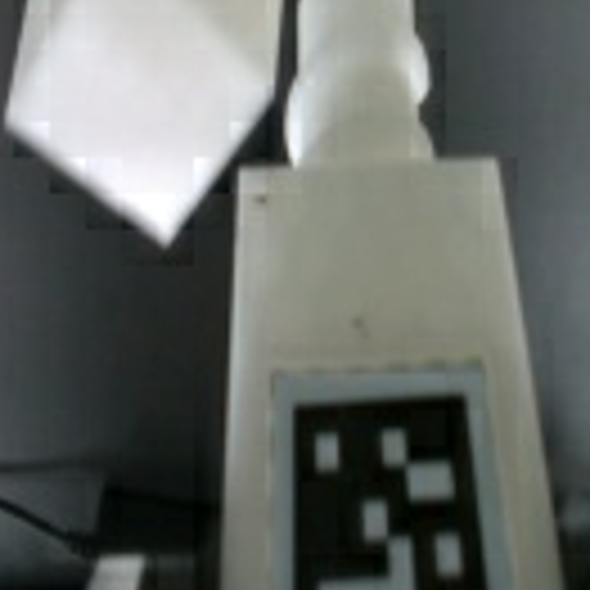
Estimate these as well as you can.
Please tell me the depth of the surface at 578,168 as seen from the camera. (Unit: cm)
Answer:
30.0 cm
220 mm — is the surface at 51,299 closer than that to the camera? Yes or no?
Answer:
no
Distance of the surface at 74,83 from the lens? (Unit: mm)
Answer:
133 mm
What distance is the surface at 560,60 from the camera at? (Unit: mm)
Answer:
268 mm
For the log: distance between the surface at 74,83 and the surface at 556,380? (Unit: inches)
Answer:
12.7 in
